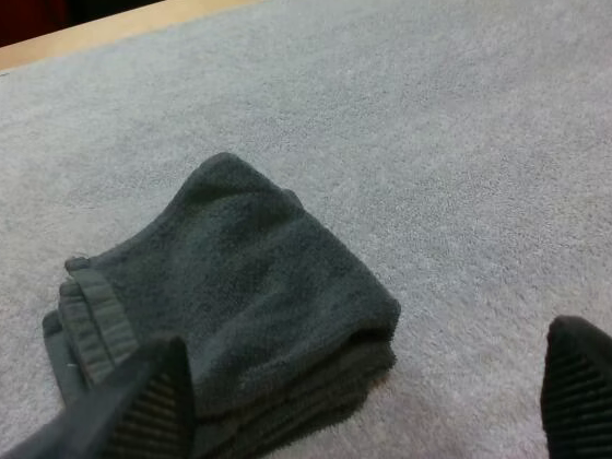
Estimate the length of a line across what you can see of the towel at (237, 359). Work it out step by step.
Real size ≈ 14.2 cm
Opposite edges: (143, 230), (293, 437)
Apparent size = √((293 - 143)² + (437 - 230)²) = 256 px
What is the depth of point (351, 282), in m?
0.325
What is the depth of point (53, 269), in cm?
44.0
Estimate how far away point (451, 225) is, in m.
0.415
